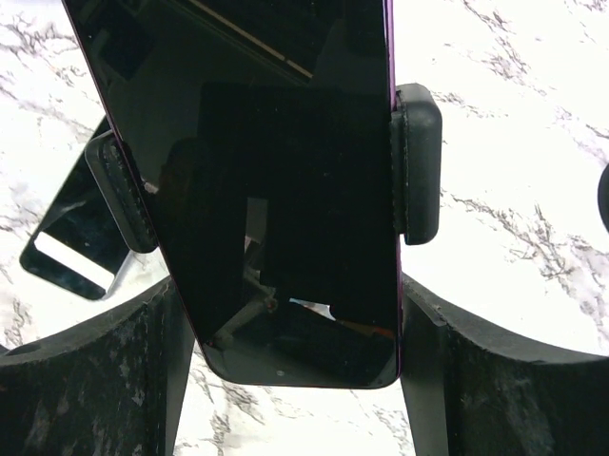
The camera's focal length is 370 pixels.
**Question:** Which direction would be a mistaken instruction for sliding from the phone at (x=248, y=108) over to the small clamp block at (x=417, y=116) in this image, left or right?
**Answer:** Left

**Question:** False or true: from the camera, it is false that the small clamp block at (x=417, y=116) is left of the phone?
**Answer:** True

